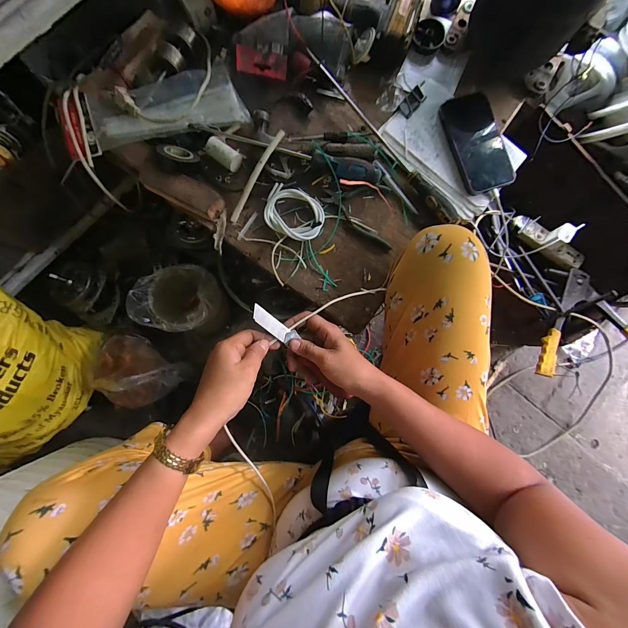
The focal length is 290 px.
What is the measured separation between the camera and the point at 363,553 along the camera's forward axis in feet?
0.729

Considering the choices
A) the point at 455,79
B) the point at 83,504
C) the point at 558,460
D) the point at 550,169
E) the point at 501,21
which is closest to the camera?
the point at 83,504

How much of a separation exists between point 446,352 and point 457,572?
24.5cm

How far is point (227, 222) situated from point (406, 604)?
48.4 centimetres

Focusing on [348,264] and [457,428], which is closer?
[457,428]

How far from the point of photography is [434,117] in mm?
486

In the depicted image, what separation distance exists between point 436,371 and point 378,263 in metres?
0.189

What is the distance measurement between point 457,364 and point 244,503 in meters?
0.344

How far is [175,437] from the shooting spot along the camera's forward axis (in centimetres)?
28.6

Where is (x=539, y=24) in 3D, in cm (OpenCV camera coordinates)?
(31.9, -41.0, 41.4)

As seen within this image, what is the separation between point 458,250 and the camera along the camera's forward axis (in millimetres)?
374

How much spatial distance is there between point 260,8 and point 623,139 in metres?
0.723

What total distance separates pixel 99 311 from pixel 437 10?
934 millimetres

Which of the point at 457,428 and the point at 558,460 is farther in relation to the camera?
the point at 558,460

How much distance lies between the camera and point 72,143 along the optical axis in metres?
0.436

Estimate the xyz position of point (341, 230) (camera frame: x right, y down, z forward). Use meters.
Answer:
(0.045, -0.136, 0.479)

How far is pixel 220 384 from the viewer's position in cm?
30.9

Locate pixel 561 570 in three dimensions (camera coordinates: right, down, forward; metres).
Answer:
(0.164, 0.170, 0.194)

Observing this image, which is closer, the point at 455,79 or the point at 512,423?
the point at 455,79

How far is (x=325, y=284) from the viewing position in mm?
471

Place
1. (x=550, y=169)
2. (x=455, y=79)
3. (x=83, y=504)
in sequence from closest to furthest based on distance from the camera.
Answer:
(x=83, y=504), (x=455, y=79), (x=550, y=169)

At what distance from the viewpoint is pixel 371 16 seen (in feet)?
1.553

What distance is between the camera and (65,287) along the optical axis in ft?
2.298
